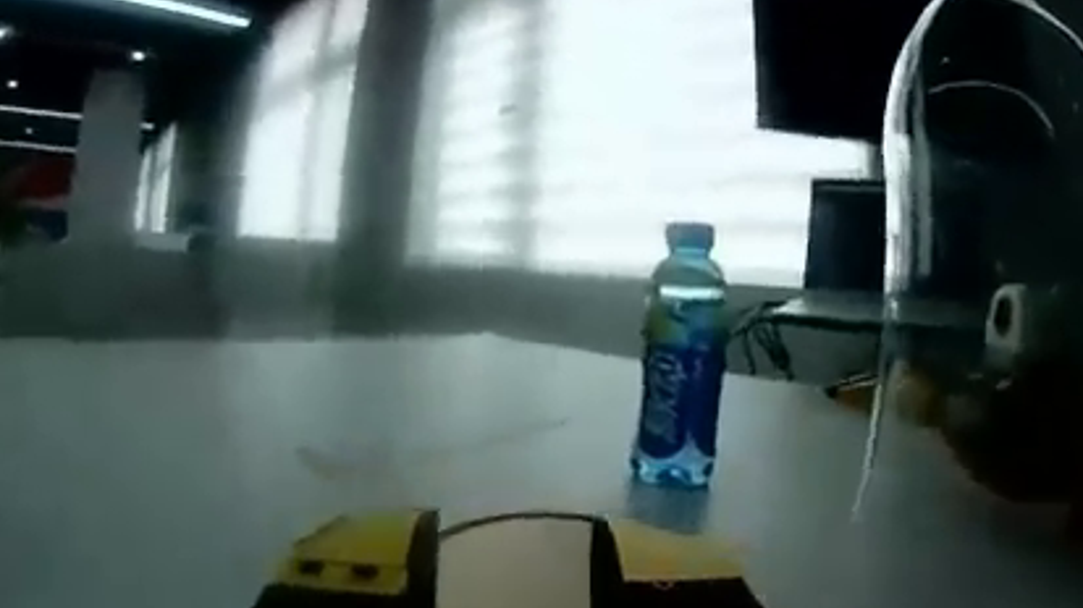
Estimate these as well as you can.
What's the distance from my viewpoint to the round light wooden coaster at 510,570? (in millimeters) Around 253 mm.
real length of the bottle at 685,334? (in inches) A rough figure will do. Around 8 in.
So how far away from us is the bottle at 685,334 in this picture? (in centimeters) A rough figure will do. Around 41 cm.
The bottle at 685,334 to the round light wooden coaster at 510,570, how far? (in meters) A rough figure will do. Around 0.23 m.
